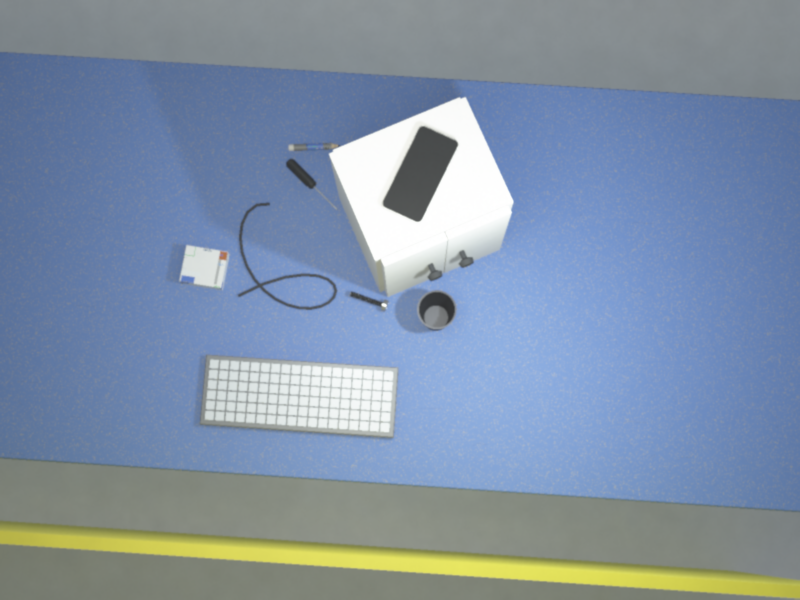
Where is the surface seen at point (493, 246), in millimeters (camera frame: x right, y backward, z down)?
(172, -2404, -98)

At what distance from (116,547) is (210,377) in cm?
41.5

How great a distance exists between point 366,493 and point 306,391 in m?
0.684

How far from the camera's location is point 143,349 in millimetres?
2443

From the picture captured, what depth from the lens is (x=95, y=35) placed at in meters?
3.221

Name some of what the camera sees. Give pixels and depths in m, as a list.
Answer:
- keyboard [299, 396]: 2.411 m
- phone [420, 174]: 2.173 m

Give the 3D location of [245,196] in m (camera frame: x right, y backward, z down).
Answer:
(-0.294, -2.490, -0.197)

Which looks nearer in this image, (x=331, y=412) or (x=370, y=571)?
(x=331, y=412)

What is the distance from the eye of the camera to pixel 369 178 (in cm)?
218.1

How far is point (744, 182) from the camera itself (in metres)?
2.485

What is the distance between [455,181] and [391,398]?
45.6 cm

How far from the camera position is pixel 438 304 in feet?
7.994

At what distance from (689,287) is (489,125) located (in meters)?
0.487

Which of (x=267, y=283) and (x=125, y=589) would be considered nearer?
(x=267, y=283)

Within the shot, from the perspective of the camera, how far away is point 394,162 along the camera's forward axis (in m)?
2.185

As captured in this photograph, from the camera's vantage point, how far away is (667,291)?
8.042 ft

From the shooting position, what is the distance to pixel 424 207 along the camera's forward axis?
2.163 meters

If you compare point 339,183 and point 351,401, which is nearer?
point 339,183
